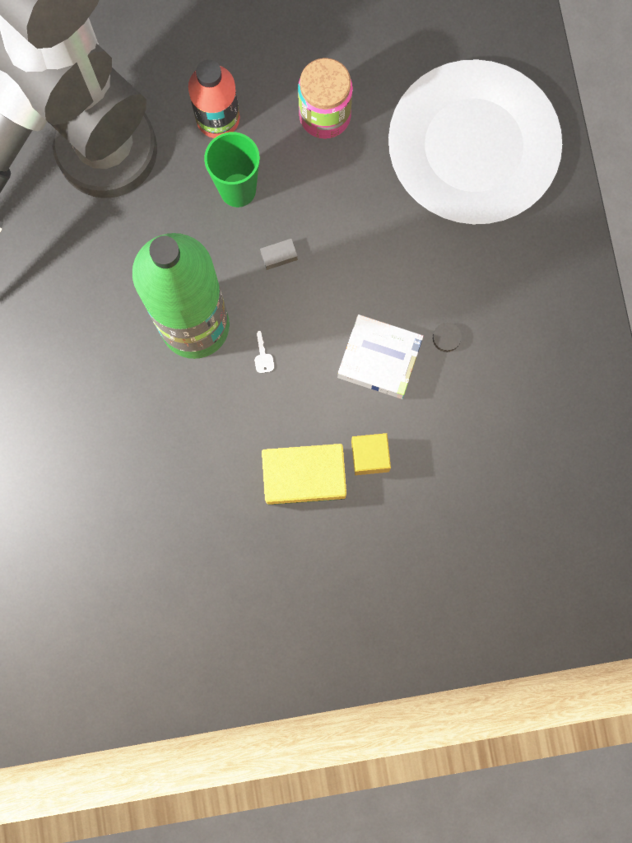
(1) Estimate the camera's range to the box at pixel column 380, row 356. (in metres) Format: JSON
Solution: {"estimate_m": 1.52}
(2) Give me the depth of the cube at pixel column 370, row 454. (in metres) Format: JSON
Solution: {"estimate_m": 1.48}
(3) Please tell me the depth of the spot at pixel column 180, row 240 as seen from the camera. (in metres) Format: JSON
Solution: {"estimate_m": 1.30}
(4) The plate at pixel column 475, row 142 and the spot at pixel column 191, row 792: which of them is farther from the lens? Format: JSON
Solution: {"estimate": "plate at pixel column 475, row 142"}
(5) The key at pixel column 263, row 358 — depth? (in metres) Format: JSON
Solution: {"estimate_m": 1.54}
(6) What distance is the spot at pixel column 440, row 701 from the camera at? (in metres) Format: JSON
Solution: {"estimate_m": 1.32}
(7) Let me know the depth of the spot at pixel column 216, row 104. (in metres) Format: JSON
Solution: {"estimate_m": 1.50}
